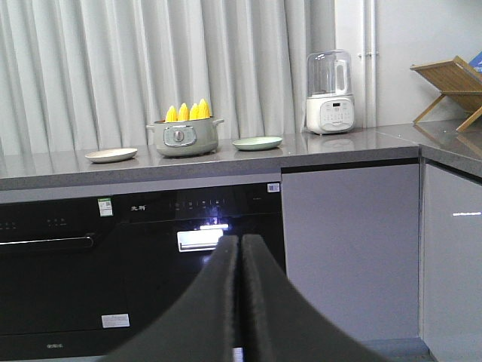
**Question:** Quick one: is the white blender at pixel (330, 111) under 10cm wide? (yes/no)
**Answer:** No.

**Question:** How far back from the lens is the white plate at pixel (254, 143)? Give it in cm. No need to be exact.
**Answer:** 153cm.

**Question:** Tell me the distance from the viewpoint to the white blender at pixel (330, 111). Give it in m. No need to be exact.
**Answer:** 1.64m.

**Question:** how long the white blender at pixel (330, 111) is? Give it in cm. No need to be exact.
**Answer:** 36cm.

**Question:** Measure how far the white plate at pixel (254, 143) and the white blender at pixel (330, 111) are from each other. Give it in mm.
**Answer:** 377mm.

